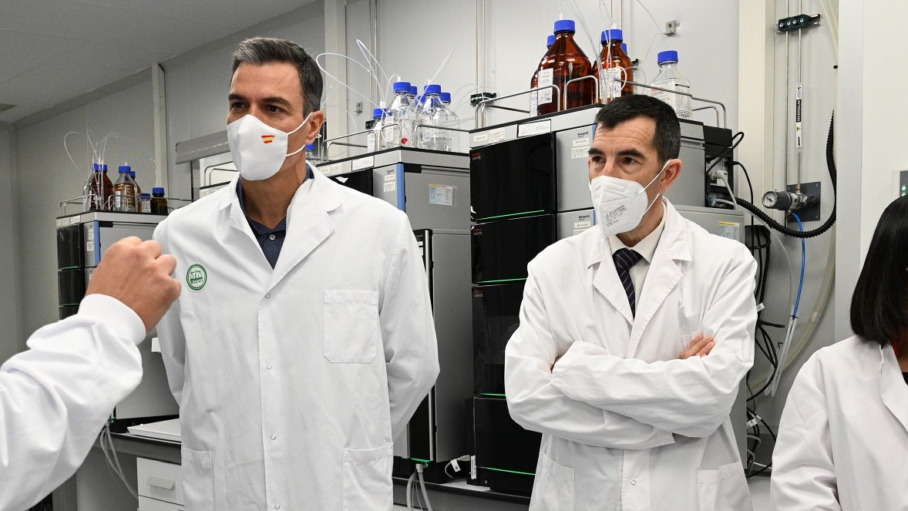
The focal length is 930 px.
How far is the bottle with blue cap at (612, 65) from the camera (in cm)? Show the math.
Edge pixels: (611, 28), (616, 98)
Actual size: about 17.5 cm
Size in the image = sqrt((616 - 611)^2 + (98 - 28)^2) = 70 px
Distance from the camera = focal length * actual size / size in the image = 930 * 17.5 / 70 = 232.5 cm
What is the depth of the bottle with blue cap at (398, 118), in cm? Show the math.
Edge pixels: (402, 81), (396, 147)
Actual size: about 20.0 cm
Size in the image = sqrt((402 - 396)^2 + (147 - 81)^2) = 66 px
Distance from the camera = focal length * actual size / size in the image = 930 * 20.0 / 66 = 281.8 cm
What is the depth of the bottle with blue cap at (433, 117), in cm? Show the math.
Edge pixels: (438, 84), (433, 149)
Actual size: about 19.9 cm
Size in the image = sqrt((438 - 433)^2 + (149 - 84)^2) = 65 px
Distance from the camera = focal length * actual size / size in the image = 930 * 19.9 / 65 = 284.7 cm
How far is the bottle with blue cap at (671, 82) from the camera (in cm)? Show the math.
Edge pixels: (672, 50), (681, 118)
Actual size: about 18.3 cm
Size in the image = sqrt((681 - 672)^2 + (118 - 50)^2) = 69 px
Distance from the camera = focal length * actual size / size in the image = 930 * 18.3 / 69 = 246.7 cm
